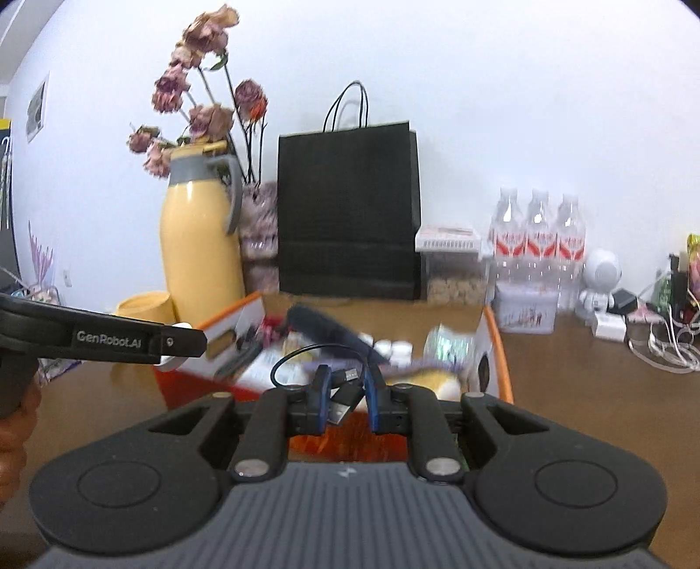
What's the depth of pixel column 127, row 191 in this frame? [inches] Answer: 33.9 in
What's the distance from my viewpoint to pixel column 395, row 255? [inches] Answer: 21.2 in
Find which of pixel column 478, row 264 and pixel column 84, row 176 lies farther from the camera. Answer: pixel column 84, row 176
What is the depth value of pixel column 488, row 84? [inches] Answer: 19.5 in
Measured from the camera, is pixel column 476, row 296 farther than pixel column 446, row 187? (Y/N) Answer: N
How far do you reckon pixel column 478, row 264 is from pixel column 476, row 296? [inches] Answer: 2.1 in
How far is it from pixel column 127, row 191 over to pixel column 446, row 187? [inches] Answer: 38.2 in
